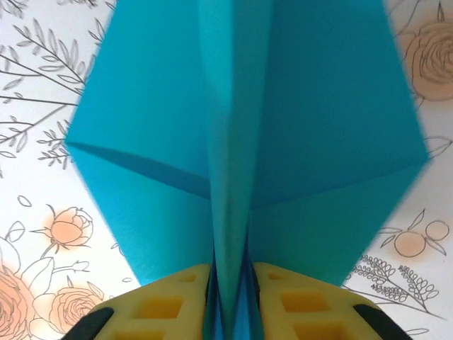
Up or down from the gripper's aim in the wrist cam: how far to the teal-blue paper plane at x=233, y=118? Write numbers in words.

up five centimetres

How far should I advance the hand so its fingertips are level with the teal-blue paper plane? Write numbers in words.

three centimetres

